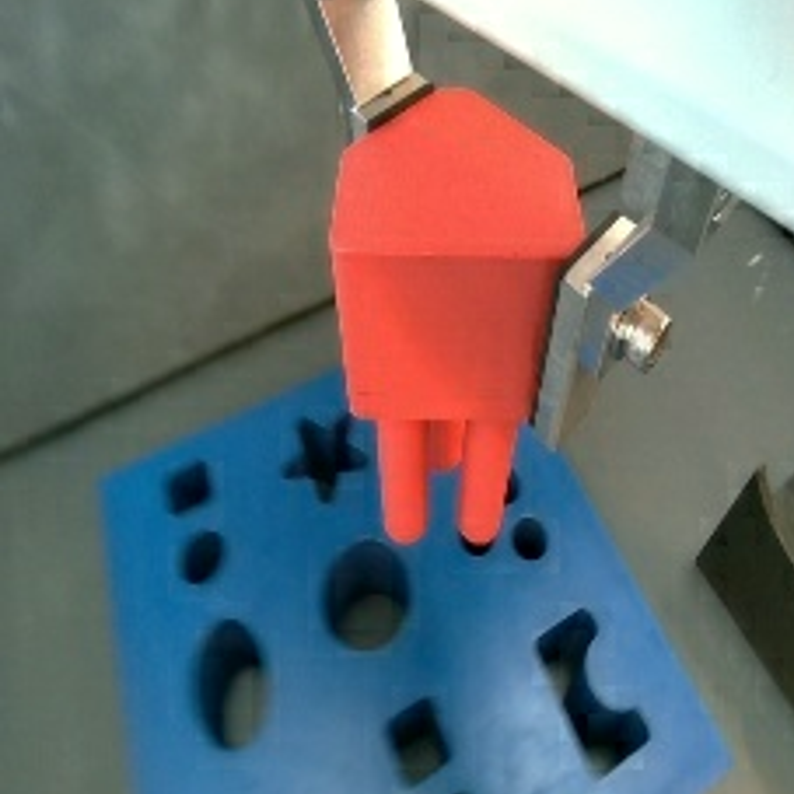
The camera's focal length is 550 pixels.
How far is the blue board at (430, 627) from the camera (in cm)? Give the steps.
Physical size ~ 24.9 cm
Edges: (117, 627), (655, 627)
Size in pixels = 655 - 117 = 538 px
Distance = focal length * physical size / size in pixels = 550 * 24.9 / 538 = 25.5 cm
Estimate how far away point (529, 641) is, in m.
0.25
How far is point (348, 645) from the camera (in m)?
0.29
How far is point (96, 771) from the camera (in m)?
0.27
